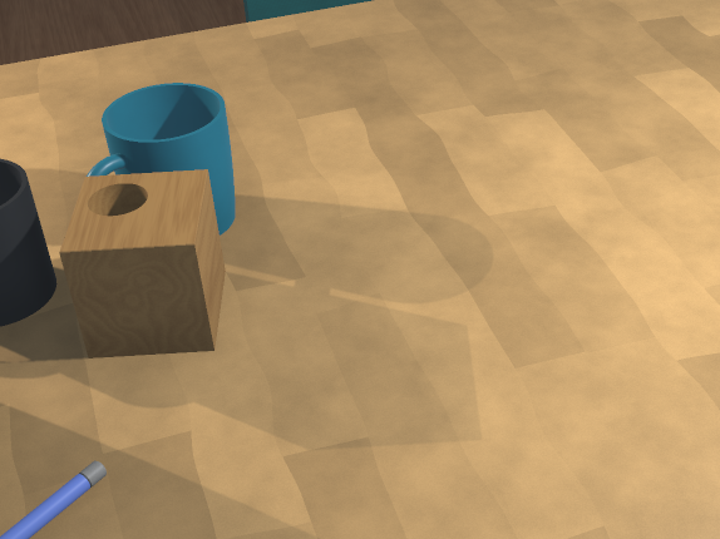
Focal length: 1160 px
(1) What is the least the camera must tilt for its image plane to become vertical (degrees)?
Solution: 36
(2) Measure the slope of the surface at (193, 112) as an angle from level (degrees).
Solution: 89
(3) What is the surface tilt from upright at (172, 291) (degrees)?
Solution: 0
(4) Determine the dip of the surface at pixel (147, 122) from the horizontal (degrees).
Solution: 89
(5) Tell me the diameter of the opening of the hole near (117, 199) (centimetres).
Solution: 3.6
